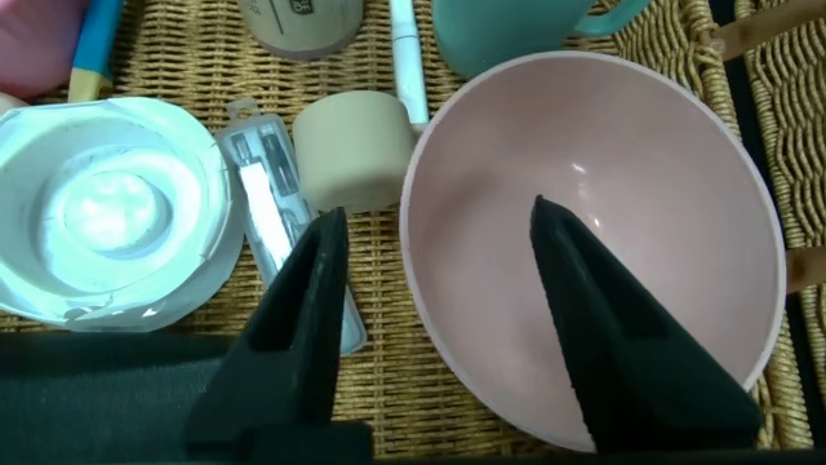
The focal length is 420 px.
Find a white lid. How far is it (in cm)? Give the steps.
Location: (116, 182)
Edge pixels: (121, 98), (121, 328)
Size in the image = 328 - 98 = 230 px
Real size ≈ 10.0 cm
Depth = focal length * real size / size in the image = 420 * 10.0 / 230 = 18.3 cm
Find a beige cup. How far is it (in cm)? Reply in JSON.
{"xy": [354, 136], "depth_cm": 17.6}
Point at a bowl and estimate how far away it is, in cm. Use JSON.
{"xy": [572, 128], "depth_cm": 19.7}
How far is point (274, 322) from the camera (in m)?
0.093
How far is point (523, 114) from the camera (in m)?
0.188
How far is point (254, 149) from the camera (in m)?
0.207
